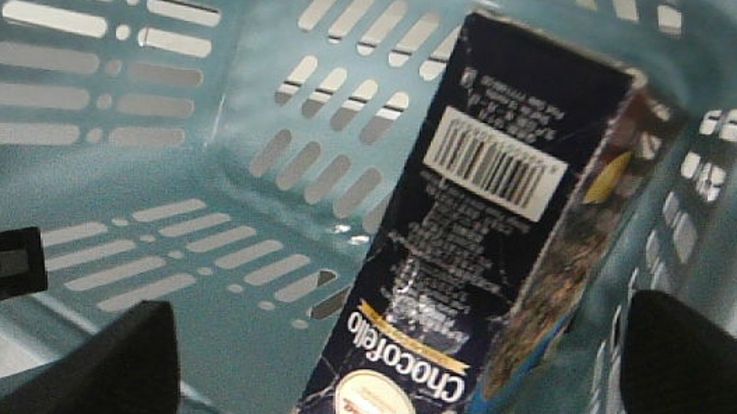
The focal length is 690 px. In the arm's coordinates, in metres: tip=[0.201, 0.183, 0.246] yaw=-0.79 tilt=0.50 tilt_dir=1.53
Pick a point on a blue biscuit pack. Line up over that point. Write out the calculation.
Blue biscuit pack: at (541, 134)
Going straight down, the gripper lands at: (456, 304)
Error right in the image ≈ 0.019 m
Error up in the image ≈ 0.039 m
Image right, in the arm's axes = (cos(yaw), sin(yaw)) = (cos(-0.79), sin(-0.79)) = (0.704, -0.710)
Image up, in the arm's axes = (-sin(yaw), cos(yaw)) = (0.710, 0.704)
Move = error right · image right + error up · image up = 0.019 · (0.704, -0.710) + 0.039 · (0.710, 0.704) = (0.041, 0.014) m
New position = tip + move = (0.201, 0.183) + (0.041, 0.014) = (0.242, 0.197) m
Length of the move = √(0.041² + 0.014²) = 0.043 m
Lined up before moving (within 0.02 m)? 0.043 ≥ 0.02, so no
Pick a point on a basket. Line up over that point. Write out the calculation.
Basket: at (199, 51)
Going straight down, the gripper lands at: (456, 304)
Error right in the image ≈ -0.170 m
Error up in the image ≈ 0.088 m
Image right, in the arm's axes = (cos(yaw), sin(yaw)) = (cos(-0.79), sin(-0.79)) = (0.704, -0.710)
Image up, in the arm's axes = (-sin(yaw), cos(yaw)) = (0.710, 0.704)
Move = error right · image right + error up · image up = -0.170 · (0.704, -0.710) + 0.088 · (0.710, 0.704) = (-0.057, 0.183) m
New position = tip + move = (0.201, 0.183) + (-0.057, 0.183) = (0.144, 0.366) m
Length of the move = √((-0.057)² + 0.183²) = 0.192 m
Lined up before moving (within 0.02 m)? 0.192 ≥ 0.02, so no
